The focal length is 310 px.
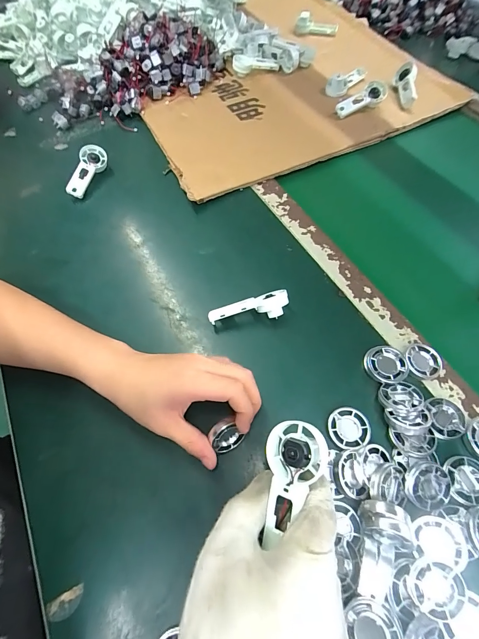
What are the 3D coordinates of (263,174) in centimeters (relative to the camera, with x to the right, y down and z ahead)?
(3.7, -22.8, 49.3)

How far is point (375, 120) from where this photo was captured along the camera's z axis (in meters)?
0.55

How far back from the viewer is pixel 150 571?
26.9 centimetres

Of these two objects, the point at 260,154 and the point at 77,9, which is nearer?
the point at 260,154

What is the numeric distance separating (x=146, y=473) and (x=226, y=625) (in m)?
0.17

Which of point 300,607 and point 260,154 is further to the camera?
point 260,154

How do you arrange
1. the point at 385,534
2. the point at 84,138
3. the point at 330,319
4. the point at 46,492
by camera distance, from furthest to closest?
1. the point at 84,138
2. the point at 330,319
3. the point at 46,492
4. the point at 385,534

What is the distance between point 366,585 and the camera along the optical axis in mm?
230

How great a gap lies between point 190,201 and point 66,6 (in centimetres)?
60.1

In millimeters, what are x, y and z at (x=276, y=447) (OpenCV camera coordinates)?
(25, 88, 215)

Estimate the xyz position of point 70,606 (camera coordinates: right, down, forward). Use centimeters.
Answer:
(-13.8, 23.4, 25.7)

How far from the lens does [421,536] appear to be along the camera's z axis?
258 mm

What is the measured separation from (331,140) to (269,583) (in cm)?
57.2

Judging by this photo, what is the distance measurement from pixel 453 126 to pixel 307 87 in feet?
0.92

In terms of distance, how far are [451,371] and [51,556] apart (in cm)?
42.4

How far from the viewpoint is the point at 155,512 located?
0.29 metres

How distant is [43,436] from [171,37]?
2.285 feet

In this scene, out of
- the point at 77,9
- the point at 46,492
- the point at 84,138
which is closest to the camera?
the point at 46,492

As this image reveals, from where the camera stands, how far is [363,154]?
21.31 inches

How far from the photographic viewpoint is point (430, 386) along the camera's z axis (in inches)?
12.99

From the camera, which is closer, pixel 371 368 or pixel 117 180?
pixel 371 368

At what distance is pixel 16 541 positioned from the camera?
319 millimetres

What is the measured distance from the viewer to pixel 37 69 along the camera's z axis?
0.69m
